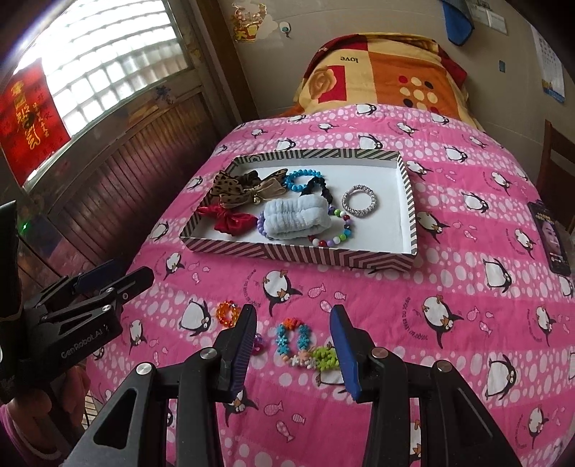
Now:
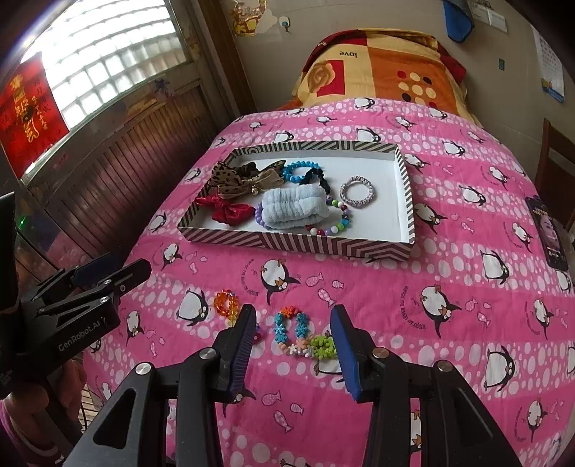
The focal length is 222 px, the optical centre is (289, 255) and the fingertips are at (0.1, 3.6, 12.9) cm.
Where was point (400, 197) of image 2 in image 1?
[403, 205]
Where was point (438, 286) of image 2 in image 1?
[440, 296]
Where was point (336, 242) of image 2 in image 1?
[338, 253]
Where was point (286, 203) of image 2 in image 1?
[288, 214]
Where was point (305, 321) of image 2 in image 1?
[307, 333]
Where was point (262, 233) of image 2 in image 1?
[264, 244]
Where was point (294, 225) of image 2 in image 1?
[297, 235]
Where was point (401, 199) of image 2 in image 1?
[404, 208]
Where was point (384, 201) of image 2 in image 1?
[386, 210]
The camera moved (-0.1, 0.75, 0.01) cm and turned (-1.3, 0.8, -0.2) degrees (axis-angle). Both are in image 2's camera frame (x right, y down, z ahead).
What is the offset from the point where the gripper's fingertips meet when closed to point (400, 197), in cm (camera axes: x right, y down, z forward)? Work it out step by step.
In image 1: (403, 205)
Lens distortion: too large to triangulate
Depth by eye: about 29.1 cm
Right of the camera: about 16.5 cm
Down from the camera: about -8.6 cm
Offset = (right, down, depth) - fingertips = (16.5, -8.6, 29.1) - (0.1, 3.6, 12.9) = (16.4, -12.2, 16.2) cm
Between the fingers? no
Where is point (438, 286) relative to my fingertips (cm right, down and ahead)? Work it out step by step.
In image 1: (440, 296)
Lens distortion: too large to triangulate
Depth by eye: about 21.1 cm
Right of the camera: about 17.0 cm
Down from the camera: about 3.6 cm
Offset = (right, down, depth) - fingertips = (17.0, 3.6, 21.1) - (0.1, 3.6, 12.9) = (16.9, 0.0, 8.2) cm
Between the fingers? no
